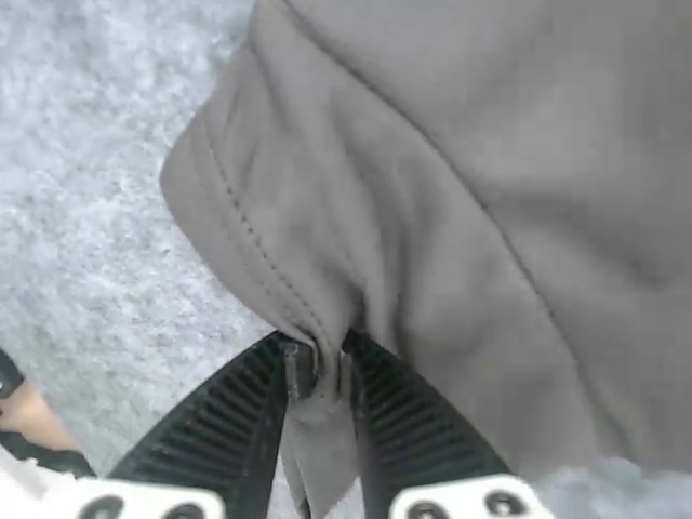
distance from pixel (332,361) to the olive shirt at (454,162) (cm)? Around 5.6 cm.
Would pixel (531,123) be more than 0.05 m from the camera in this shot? yes
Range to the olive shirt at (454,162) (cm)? Maybe 10.3 cm.
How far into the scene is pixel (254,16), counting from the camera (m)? 0.096 m, roughly.
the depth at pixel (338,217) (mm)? It's roughly 113 mm from the lens.
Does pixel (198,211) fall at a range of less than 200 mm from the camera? yes
